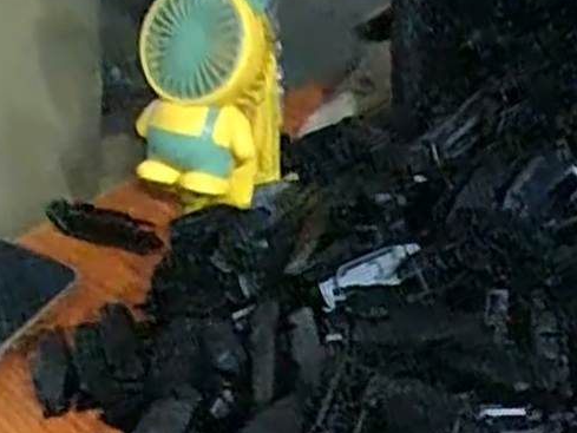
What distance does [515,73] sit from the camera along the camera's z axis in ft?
1.61

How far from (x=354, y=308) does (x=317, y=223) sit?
0.09 meters

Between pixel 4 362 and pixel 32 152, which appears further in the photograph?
pixel 32 152

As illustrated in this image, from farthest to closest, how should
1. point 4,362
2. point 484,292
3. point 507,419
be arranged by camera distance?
point 4,362
point 484,292
point 507,419

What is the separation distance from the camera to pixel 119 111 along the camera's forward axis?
810 millimetres

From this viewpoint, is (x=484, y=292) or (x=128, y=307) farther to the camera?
(x=128, y=307)

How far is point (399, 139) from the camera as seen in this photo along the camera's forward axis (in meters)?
0.48

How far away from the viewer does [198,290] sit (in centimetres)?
47.0

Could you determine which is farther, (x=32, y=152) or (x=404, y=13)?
(x=32, y=152)

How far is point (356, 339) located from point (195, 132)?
0.16 m

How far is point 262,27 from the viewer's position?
1.550ft

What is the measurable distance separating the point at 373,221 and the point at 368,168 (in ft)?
0.14

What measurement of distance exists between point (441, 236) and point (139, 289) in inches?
6.92

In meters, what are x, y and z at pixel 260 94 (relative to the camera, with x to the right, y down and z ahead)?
(-0.015, -0.066, 0.500)

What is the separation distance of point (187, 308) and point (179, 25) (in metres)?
0.15

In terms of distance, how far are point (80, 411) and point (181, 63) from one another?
0.19 m

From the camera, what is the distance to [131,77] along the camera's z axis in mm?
752

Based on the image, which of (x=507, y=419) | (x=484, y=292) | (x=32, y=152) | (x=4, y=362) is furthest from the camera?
(x=32, y=152)

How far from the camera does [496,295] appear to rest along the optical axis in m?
0.38

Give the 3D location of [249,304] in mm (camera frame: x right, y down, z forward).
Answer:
(-19, 44, 455)

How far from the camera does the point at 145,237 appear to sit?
0.54m

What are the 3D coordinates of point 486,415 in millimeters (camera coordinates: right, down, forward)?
(73, 74, 345)

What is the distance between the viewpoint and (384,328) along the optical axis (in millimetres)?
378
